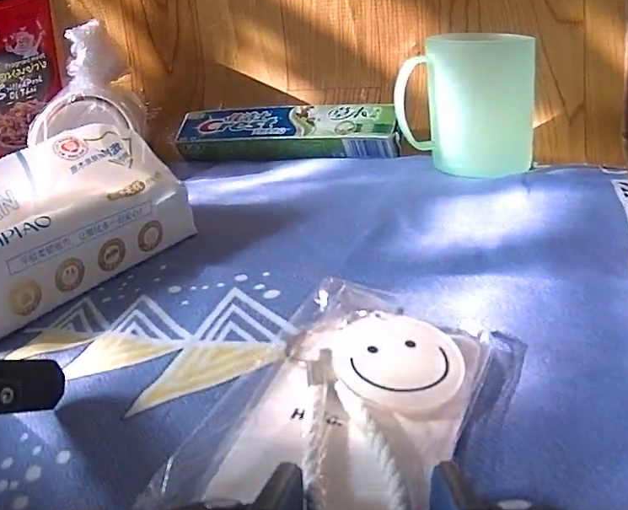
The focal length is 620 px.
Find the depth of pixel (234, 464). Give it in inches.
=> 6.7 in
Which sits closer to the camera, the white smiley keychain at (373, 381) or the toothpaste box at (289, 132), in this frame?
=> The white smiley keychain
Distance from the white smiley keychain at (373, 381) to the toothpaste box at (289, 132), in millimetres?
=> 378 mm
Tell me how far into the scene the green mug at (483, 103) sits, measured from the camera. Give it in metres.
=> 0.417 m
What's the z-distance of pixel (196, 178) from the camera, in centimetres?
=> 49.3 cm
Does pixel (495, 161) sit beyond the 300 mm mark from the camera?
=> Yes
